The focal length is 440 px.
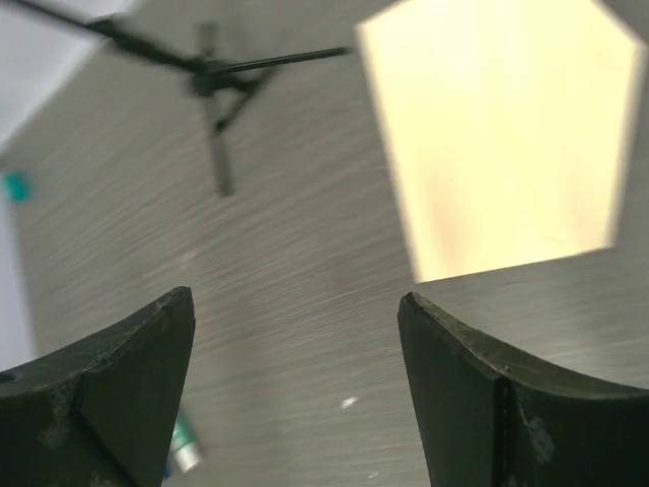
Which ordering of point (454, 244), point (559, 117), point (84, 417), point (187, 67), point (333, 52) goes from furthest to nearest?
point (333, 52)
point (187, 67)
point (454, 244)
point (559, 117)
point (84, 417)

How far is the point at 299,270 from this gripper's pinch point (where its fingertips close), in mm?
263

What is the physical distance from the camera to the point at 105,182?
58.3 centimetres

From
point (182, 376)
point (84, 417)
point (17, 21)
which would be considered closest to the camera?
point (84, 417)

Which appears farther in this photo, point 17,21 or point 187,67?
point 17,21

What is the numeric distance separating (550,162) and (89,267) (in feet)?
1.913

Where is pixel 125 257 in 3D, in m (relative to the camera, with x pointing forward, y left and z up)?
(0.562, 0.262, -0.018)

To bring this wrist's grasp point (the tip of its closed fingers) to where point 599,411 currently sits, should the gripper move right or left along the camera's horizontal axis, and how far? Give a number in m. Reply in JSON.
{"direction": "right", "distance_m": 0.041}

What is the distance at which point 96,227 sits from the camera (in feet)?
1.957

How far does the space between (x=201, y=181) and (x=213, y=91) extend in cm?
12.1

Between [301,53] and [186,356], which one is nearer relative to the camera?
[186,356]

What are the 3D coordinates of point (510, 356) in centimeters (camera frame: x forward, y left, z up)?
(9.0, -3.8, -2.3)

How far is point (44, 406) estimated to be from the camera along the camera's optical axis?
0.061m

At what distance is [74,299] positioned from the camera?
2.077ft

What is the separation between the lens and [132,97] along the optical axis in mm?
549

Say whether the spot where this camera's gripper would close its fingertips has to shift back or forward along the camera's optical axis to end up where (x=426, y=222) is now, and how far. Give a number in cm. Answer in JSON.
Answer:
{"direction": "forward", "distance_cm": 19.7}

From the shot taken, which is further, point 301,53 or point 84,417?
point 301,53

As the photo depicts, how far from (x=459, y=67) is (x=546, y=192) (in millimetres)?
111

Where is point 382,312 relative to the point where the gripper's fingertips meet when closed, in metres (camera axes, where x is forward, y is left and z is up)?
(0.217, -0.058, -0.038)

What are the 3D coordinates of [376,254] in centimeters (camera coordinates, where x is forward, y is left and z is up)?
(36.8, -4.3, -0.9)

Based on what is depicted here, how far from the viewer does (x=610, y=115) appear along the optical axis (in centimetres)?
28.1

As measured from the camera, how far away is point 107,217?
0.582 meters

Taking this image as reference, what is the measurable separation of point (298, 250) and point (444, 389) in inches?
12.34

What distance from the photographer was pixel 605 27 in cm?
28.1

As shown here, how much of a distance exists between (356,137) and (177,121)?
0.238 metres

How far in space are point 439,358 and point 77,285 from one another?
0.653 metres

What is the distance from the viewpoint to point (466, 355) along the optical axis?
0.297 ft
